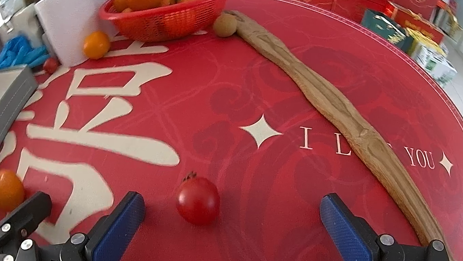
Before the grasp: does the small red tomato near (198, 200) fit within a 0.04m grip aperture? yes
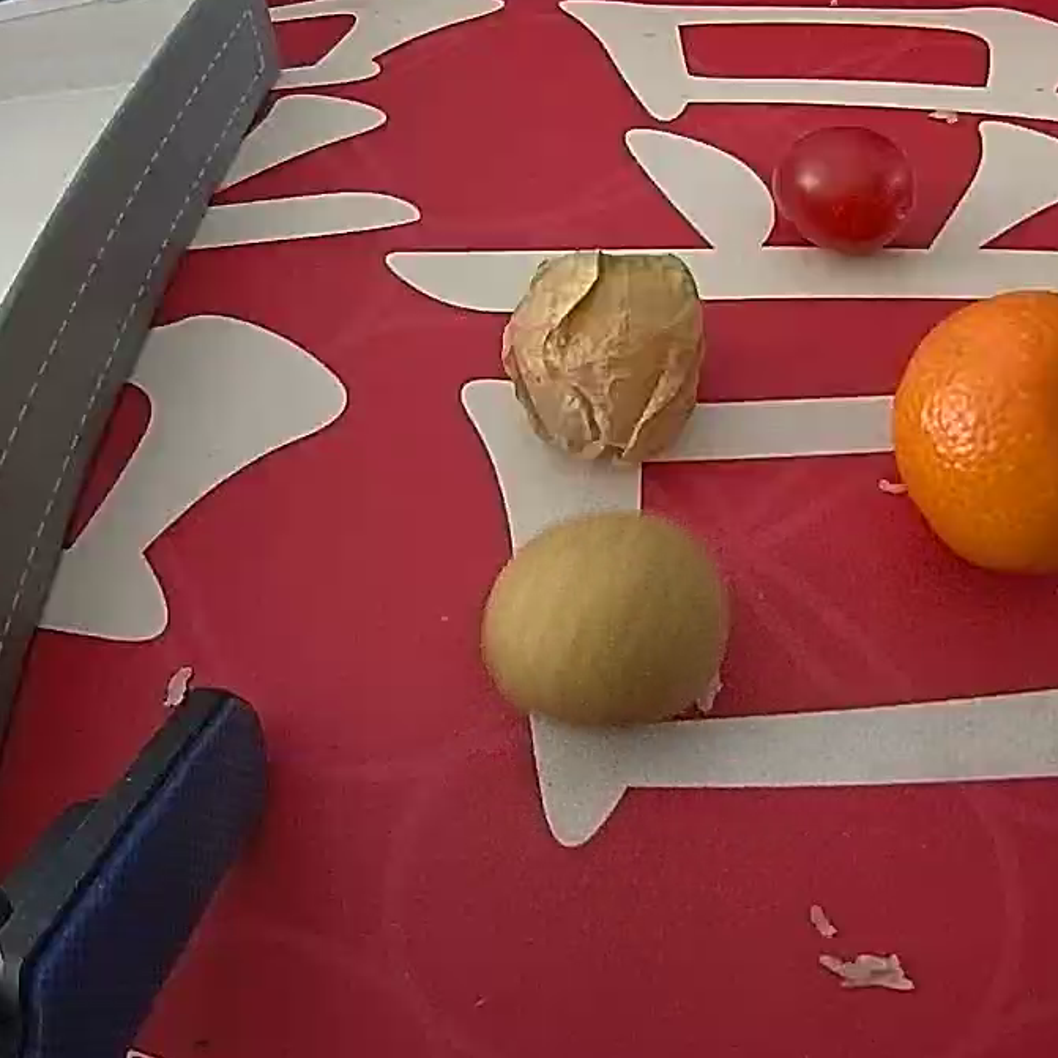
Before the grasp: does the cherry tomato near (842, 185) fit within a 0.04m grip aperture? yes
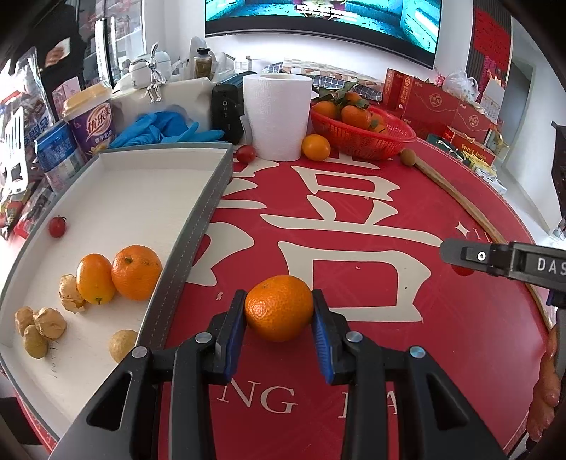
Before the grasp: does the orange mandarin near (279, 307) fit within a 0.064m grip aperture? yes
